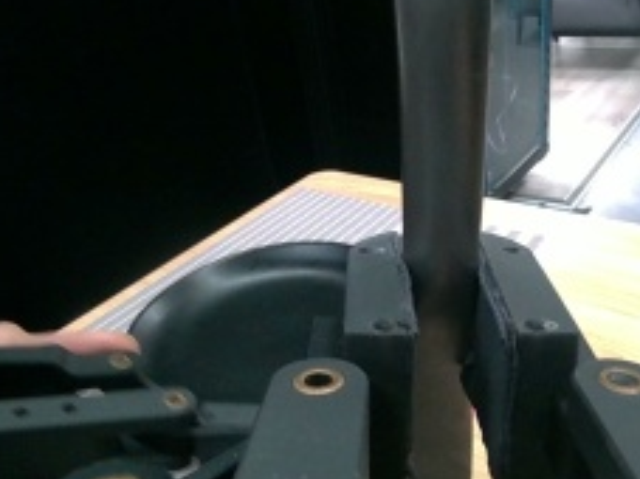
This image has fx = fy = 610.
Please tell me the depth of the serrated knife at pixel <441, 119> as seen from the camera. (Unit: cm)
7.7 cm
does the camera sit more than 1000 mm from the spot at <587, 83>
yes
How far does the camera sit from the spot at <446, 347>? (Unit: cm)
9.3 cm
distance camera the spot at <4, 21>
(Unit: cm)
105.5 cm
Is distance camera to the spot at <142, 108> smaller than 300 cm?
yes
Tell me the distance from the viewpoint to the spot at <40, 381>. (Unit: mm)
162 mm
